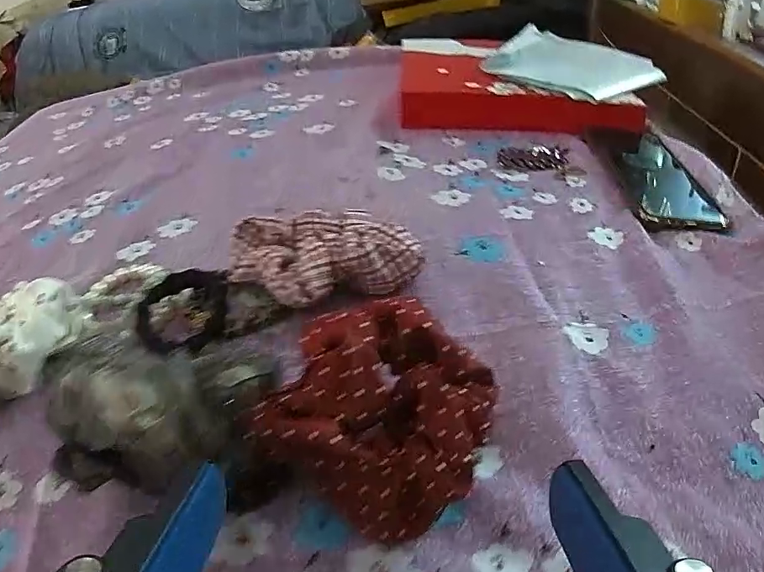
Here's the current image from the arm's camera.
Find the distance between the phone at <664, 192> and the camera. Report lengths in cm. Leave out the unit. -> 34.3
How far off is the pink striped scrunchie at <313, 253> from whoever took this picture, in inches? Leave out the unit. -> 9.6
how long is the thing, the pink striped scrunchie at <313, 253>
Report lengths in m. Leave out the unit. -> 0.101
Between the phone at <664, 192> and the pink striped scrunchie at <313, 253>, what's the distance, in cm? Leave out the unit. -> 27.3
